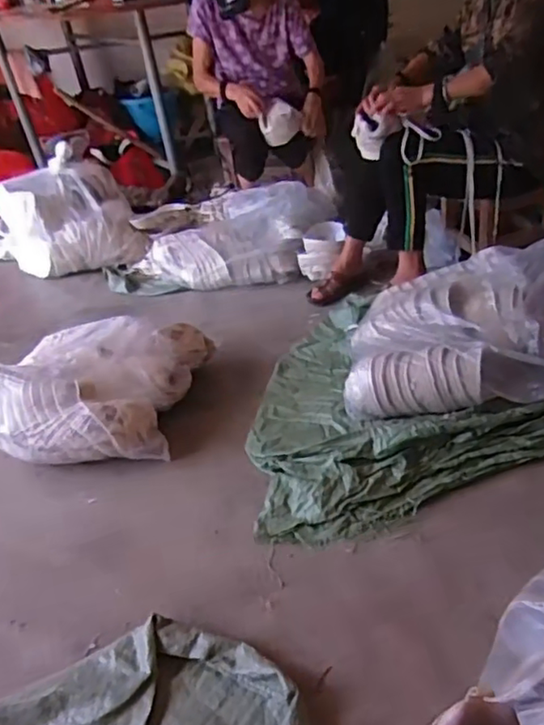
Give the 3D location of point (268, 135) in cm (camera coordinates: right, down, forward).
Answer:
(-0.3, -83.1, 234.6)

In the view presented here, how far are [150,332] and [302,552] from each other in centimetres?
74.0

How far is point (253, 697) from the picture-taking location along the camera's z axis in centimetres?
89.2

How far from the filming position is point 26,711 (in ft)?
3.005

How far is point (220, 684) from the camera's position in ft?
3.011

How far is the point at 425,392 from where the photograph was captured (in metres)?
1.368

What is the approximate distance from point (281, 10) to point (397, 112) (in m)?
0.994

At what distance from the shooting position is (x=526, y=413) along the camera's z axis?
4.379 feet

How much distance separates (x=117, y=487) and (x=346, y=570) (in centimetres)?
54.2

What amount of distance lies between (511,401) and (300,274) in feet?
3.233

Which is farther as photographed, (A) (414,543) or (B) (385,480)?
(B) (385,480)

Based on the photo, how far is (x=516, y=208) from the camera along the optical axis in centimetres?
204.6

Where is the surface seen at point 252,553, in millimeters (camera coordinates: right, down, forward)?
(-37, 367, 1132)

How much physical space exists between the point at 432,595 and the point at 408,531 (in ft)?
0.537

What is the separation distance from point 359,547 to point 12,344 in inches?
57.75

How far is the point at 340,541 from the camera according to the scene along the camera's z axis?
3.725 ft

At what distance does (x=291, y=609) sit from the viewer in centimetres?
101.3

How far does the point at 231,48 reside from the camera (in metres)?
2.499

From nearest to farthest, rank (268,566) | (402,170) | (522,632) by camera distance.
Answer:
(522,632)
(268,566)
(402,170)

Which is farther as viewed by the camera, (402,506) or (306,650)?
(402,506)

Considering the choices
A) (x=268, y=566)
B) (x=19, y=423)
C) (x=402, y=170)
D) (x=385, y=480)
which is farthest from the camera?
(x=402, y=170)

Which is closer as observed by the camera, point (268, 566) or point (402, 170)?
point (268, 566)

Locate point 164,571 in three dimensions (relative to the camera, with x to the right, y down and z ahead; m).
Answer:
(-0.200, 0.398, 1.138)
